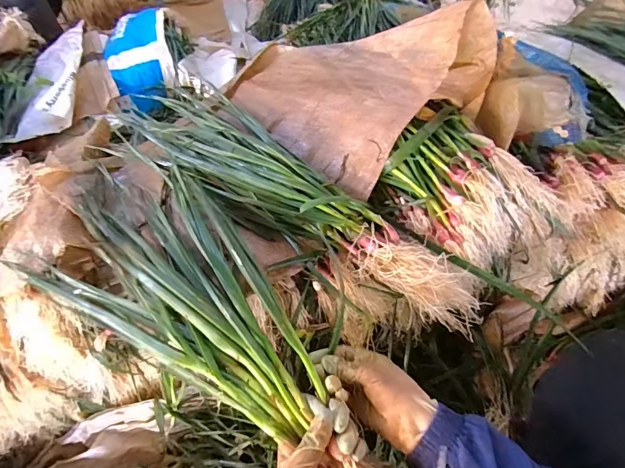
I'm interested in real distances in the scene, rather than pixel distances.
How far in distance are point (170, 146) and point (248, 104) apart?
0.192 meters

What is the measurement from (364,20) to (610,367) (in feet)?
3.944

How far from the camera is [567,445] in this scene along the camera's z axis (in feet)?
1.536

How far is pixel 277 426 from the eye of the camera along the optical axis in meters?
0.377

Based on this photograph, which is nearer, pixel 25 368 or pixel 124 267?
pixel 124 267

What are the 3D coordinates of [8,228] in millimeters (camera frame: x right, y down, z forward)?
(-526, -9, 651)

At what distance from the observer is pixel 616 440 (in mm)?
433

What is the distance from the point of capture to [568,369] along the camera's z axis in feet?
1.533

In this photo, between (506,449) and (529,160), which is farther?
(529,160)

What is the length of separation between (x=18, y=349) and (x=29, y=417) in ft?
0.480

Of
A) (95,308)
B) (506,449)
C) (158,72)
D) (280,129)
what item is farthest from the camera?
(158,72)

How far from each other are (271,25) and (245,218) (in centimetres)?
157.8

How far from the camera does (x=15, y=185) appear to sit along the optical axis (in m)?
0.723

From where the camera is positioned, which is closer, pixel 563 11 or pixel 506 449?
pixel 506 449

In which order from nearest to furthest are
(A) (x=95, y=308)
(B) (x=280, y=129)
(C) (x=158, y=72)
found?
1. (A) (x=95, y=308)
2. (B) (x=280, y=129)
3. (C) (x=158, y=72)

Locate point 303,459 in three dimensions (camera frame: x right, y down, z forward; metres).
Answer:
(-0.008, 0.205, 0.342)

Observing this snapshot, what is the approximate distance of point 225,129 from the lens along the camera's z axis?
0.686m

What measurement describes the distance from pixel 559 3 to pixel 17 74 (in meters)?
1.675

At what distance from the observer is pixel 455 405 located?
0.631 metres

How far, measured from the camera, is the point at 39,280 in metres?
0.561

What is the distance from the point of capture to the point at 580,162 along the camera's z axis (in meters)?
0.604

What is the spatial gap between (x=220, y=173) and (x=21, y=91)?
905 mm

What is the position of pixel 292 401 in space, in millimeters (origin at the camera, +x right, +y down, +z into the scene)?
(-21, 172, 388)
